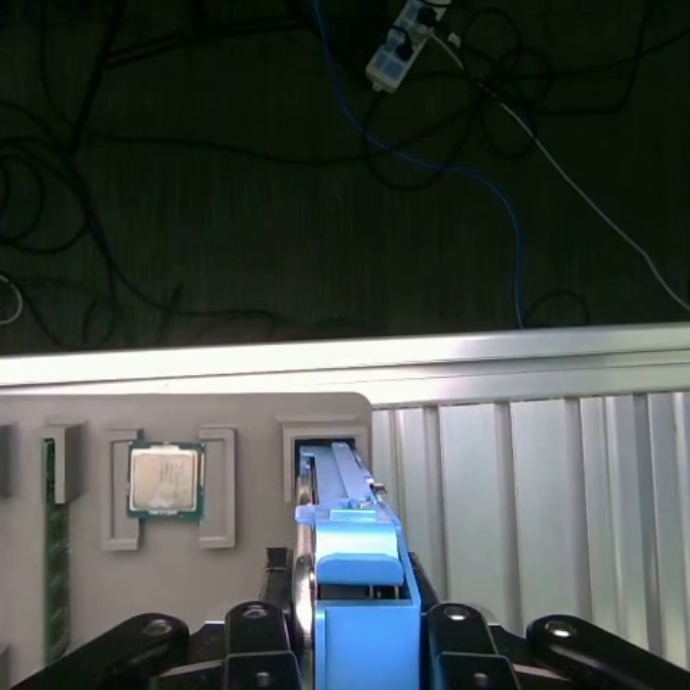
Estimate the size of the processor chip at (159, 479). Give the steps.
True size: about 3.5 cm
Edges: (130, 479), (202, 481)
Apparent size = sqrt((202 - 130)^2 + (481 - 479)^2) = 72 px
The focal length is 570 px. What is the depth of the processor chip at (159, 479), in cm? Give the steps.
Distance from the camera = focal length * true size / apparent size = 570 * 3.5 / 72 = 27.7 cm
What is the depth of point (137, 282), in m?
1.126
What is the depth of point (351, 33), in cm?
116.6
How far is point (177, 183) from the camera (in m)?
1.137
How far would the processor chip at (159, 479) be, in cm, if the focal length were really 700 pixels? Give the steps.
Distance from the camera = focal length * true size / apparent size = 700 * 3.5 / 72 = 34.0 cm
